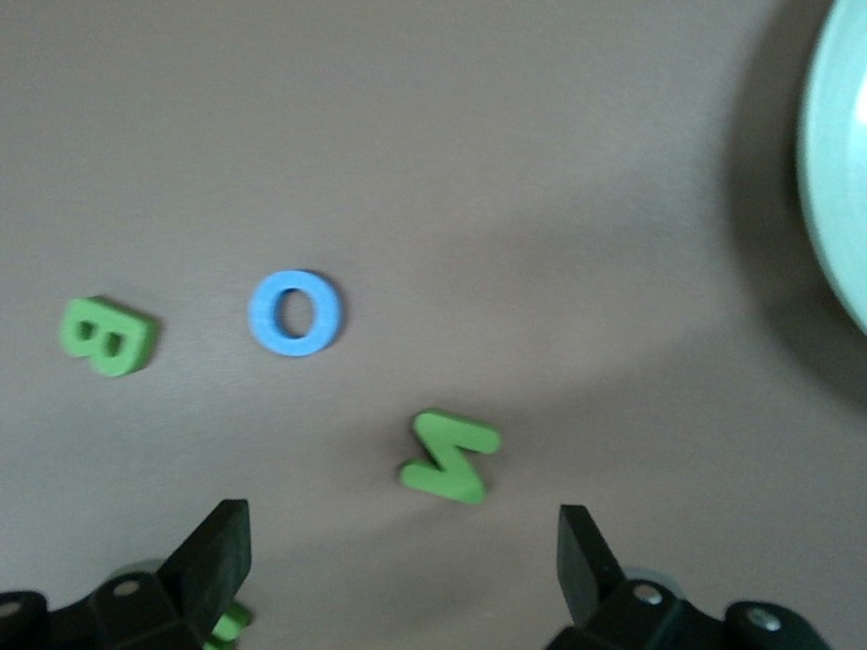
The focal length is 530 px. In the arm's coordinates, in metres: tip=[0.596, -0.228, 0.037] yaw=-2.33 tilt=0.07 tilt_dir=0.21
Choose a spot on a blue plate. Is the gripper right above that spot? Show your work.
Blue plate: at (832, 148)
Spot straight below the gripper: (415, 491)
Offset right in the picture ≈ 0.140 m
Offset up in the picture ≈ 0.119 m
Picture right, in the arm's axes = (cos(yaw), sin(yaw)) = (cos(-2.33), sin(-2.33)) = (-0.688, -0.725)
Picture up, in the arm's axes = (-sin(yaw), cos(yaw)) = (0.725, -0.688)
Move = offset right · picture right + offset up · picture up = 0.140 · (-0.688, -0.725) + 0.119 · (0.725, -0.688) = (-0.010, -0.183) m
Goal = tip + move = (0.596, -0.228) + (-0.010, -0.183) = (0.586, -0.411) m
Distance to move = √((-0.010)² + (-0.183)²) = 0.183 m
Lined up (within 0.02 m)? 0.183 ≥ 0.02, so no
